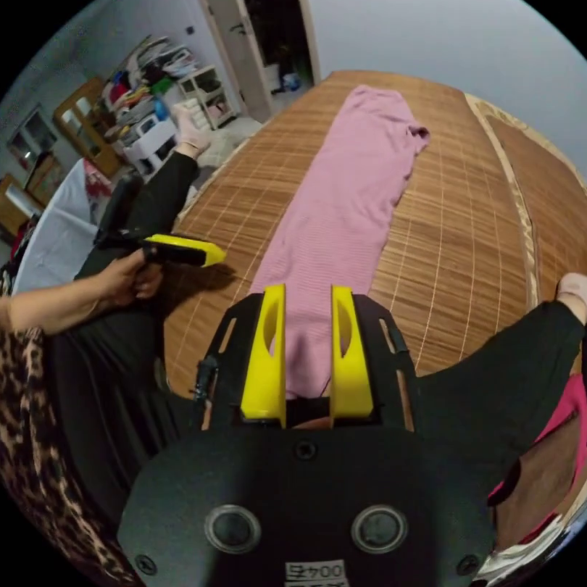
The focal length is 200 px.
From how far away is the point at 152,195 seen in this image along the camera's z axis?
52.5cm

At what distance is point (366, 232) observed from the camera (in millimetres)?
384

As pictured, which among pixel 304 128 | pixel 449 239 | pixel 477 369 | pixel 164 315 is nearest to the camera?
pixel 477 369

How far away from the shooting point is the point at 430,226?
36.3 centimetres

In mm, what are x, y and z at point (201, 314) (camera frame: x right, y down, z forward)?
(-199, 45, 411)

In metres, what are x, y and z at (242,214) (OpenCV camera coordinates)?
(-0.129, -0.195, 0.478)

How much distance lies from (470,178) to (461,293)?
0.381 metres

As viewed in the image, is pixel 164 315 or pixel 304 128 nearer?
pixel 164 315

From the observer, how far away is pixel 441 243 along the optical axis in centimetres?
34.4

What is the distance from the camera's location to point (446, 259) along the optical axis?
330 mm

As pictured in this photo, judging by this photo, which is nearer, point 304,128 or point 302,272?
point 302,272

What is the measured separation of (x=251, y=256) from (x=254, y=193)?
0.652 ft

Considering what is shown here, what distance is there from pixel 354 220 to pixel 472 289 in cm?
28.4

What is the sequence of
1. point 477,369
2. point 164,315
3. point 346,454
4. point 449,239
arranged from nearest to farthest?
point 346,454 → point 477,369 → point 449,239 → point 164,315

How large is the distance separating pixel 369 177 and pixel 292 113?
558 millimetres

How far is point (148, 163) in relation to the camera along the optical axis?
80.40 inches

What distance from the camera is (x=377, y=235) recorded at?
378 mm

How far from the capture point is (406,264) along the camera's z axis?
0.349 meters

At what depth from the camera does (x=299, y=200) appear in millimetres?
440

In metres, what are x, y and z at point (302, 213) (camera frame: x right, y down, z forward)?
(0.018, -0.175, 0.425)

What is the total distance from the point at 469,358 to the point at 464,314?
0.083 metres

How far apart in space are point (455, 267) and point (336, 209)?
0.914ft

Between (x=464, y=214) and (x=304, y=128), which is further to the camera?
(x=304, y=128)
